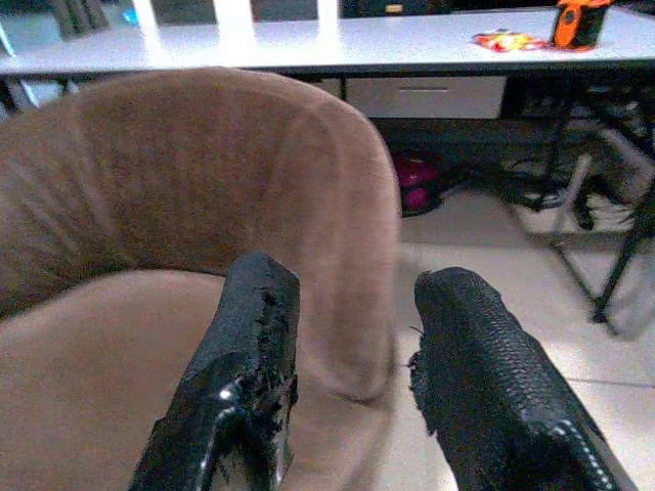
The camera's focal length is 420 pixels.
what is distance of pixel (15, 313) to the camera About 78.2 cm
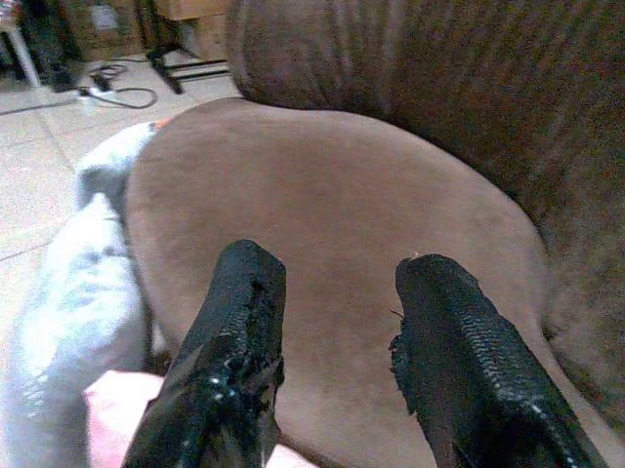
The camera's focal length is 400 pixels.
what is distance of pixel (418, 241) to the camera About 46.4 cm
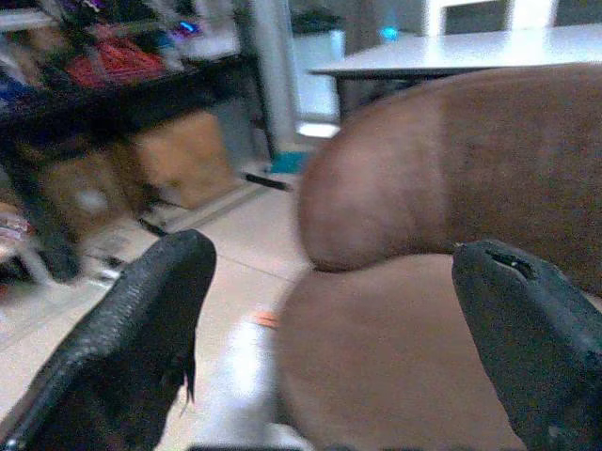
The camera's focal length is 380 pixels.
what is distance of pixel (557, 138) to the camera About 69.1 cm
